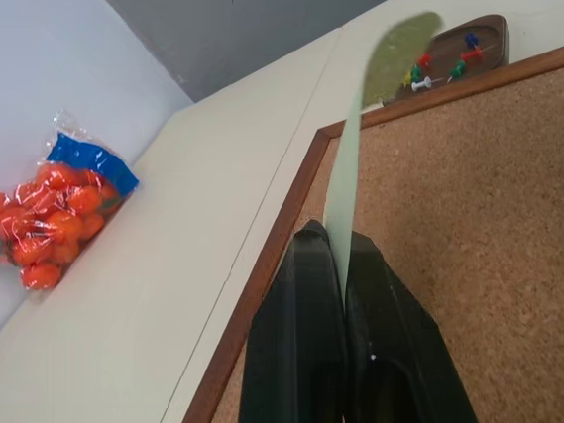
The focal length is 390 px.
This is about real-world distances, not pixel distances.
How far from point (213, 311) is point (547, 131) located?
8.81 inches

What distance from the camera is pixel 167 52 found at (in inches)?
30.69

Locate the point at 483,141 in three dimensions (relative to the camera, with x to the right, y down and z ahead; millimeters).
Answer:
(109, -38, 206)

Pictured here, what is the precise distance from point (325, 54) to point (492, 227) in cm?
39.6

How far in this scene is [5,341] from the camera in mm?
473

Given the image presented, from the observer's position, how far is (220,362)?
0.212m

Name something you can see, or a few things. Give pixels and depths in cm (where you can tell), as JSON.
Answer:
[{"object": "green note", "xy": [343, 182]}, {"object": "tray", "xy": [493, 36], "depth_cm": 26.2}]

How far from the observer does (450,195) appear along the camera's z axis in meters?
0.194

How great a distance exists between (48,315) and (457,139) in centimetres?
45.9

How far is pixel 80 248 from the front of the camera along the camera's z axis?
1.718 feet

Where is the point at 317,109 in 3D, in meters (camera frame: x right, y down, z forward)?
(0.037, -0.104, 0.395)

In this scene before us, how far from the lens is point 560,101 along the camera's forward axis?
7.51 inches

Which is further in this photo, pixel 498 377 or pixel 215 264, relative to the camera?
pixel 215 264

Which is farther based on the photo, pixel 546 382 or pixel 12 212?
pixel 12 212

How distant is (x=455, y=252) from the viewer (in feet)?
0.558

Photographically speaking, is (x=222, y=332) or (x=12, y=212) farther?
(x=12, y=212)

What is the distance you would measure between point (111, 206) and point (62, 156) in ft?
0.308

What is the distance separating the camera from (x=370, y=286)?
68 millimetres
